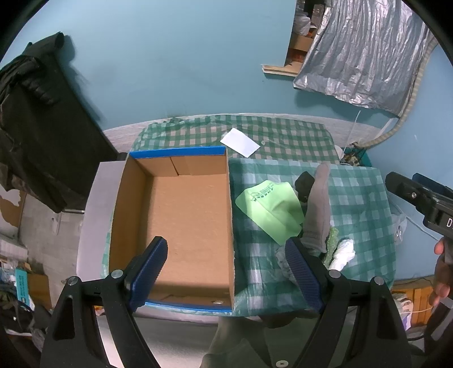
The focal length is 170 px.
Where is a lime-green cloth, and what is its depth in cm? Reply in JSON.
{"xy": [271, 203], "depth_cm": 38.1}
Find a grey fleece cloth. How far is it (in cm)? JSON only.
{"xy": [316, 222], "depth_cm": 31.1}
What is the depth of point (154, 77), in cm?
65.1
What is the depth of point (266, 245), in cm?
36.6
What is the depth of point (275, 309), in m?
0.302
